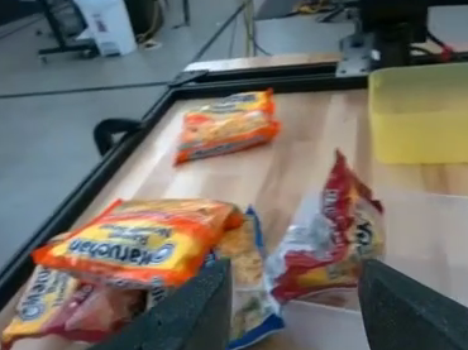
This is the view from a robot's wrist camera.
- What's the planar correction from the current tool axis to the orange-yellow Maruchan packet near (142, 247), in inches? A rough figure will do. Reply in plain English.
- The sideways and vertical offset from the gripper's axis to the orange-yellow Maruchan packet near (142, 247) is 4 inches left and 3 inches down.
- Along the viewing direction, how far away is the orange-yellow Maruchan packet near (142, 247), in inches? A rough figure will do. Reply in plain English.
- Relative to the camera, the orange-yellow Maruchan packet near (142, 247) sits at a depth of 13 inches.
